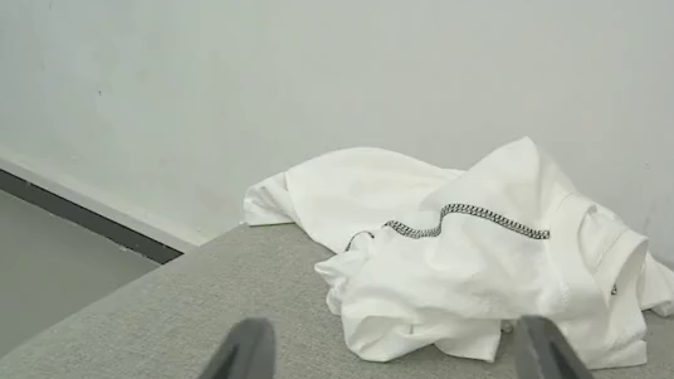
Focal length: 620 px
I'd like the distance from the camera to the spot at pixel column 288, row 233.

approximately 0.471 m

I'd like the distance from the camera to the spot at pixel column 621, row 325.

approximately 0.331 m

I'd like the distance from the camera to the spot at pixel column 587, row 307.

approximately 0.314 m

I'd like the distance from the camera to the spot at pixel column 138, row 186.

approximately 1.076 m

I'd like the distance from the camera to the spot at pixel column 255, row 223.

approximately 0.502 m

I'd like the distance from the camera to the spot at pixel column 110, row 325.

approximately 0.371 m

